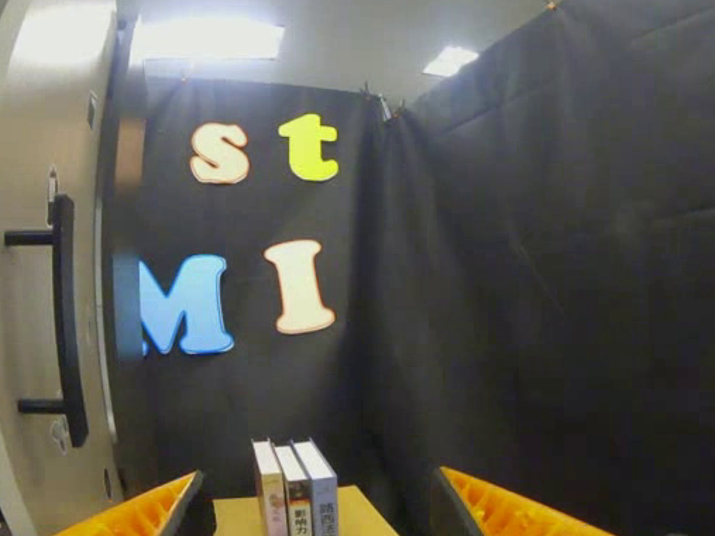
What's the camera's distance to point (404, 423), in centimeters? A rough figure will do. 114 centimeters
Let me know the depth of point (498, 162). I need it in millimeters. 1031 millimeters
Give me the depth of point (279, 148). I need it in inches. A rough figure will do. 56 inches
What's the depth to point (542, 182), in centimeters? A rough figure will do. 90 centimeters
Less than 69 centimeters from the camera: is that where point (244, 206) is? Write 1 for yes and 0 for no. 0
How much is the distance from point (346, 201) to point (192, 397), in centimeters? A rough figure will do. 82 centimeters
